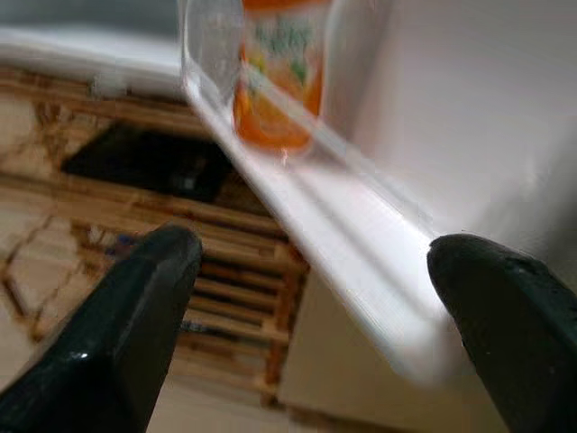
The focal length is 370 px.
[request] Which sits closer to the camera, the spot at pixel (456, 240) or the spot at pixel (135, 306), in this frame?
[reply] the spot at pixel (135, 306)
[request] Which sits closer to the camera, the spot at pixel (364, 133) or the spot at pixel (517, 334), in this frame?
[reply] the spot at pixel (517, 334)
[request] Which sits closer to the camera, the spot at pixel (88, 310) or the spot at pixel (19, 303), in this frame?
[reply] the spot at pixel (88, 310)
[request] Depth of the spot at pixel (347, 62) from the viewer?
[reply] 19.0 cm
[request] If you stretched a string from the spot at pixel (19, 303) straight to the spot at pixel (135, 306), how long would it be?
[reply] 100.5 cm
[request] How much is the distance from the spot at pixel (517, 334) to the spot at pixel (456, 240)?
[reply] 3.0 cm
